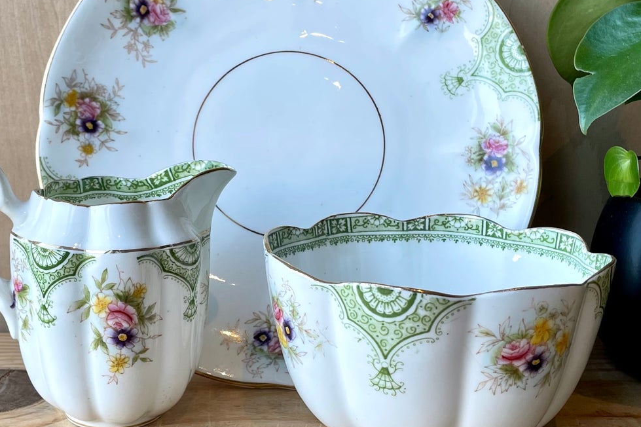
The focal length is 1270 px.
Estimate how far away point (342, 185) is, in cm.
53.5
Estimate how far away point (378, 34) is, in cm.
53.4
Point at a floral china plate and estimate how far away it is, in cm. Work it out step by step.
Location: (294, 86)
Opposite edges: (44, 78), (536, 97)
Apparent size = √((536 - 44)² + (97 - 78)²) = 492 px
True size ≈ 20.6 cm
Depth = focal length × true size / apparent size = 1270 × 20.6 / 492 = 53.2 cm
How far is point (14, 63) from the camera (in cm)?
56.6
